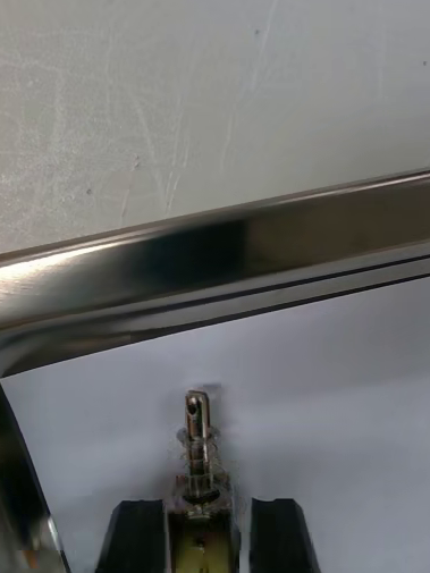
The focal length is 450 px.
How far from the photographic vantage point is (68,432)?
0.346 ft

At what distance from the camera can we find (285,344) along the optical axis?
10.7 cm

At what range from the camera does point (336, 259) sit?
7.3 centimetres

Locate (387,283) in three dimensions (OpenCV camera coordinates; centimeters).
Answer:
(4.1, -0.1, 10.7)

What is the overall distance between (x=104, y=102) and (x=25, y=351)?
0.188ft

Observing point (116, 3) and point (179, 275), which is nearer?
point (179, 275)

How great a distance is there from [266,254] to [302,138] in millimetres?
43

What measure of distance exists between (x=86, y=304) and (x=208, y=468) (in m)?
0.050

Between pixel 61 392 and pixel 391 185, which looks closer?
pixel 391 185

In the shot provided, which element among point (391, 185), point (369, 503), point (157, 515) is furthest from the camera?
point (369, 503)

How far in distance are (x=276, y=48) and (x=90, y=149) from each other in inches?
1.83

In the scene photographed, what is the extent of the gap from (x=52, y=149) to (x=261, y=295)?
5.7 centimetres

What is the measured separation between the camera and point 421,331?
0.109 meters

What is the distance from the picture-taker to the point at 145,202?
102mm

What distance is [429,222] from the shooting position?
73 millimetres

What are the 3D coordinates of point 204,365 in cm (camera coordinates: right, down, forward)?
(-0.2, 1.9, 10.6)

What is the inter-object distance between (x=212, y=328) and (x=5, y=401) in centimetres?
5.1

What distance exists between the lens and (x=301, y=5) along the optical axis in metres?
0.098

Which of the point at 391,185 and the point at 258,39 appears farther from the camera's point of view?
the point at 258,39

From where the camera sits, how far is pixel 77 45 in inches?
3.79

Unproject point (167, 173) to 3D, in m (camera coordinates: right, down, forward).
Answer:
(-0.011, -0.025, 0.101)

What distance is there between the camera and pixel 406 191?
2.82 inches

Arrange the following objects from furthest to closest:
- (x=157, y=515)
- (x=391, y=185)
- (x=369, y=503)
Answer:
(x=369, y=503) → (x=157, y=515) → (x=391, y=185)
